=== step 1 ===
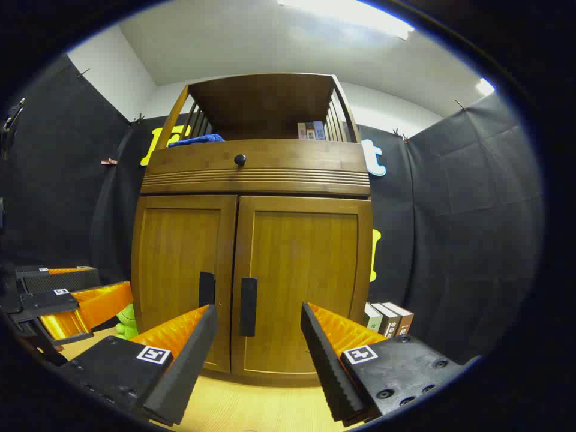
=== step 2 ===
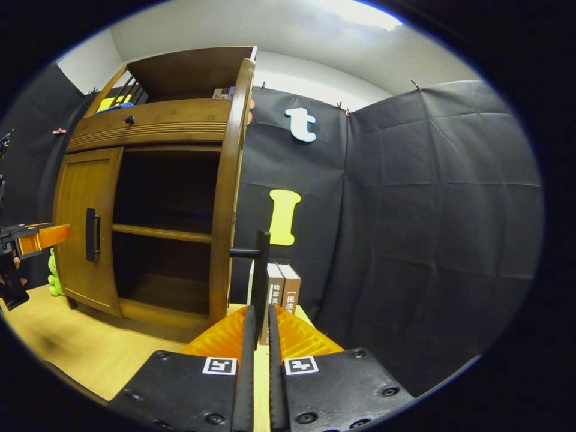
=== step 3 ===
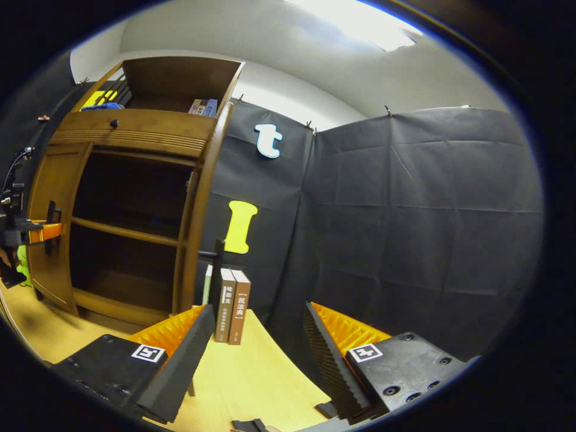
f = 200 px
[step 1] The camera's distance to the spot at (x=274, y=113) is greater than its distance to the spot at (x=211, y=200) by 14.8 inches.
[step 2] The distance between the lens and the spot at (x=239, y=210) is 38.0 inches.
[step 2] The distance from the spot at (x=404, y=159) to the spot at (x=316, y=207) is 22.2 inches.
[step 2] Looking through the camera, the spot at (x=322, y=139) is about 42.4 inches away.
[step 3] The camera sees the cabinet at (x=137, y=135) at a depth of 13.3 inches.
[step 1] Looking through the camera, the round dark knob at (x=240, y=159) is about 15.3 inches away.
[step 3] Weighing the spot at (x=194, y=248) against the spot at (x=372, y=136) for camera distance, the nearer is the spot at (x=194, y=248).
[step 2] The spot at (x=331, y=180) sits 43.0 inches from the camera.
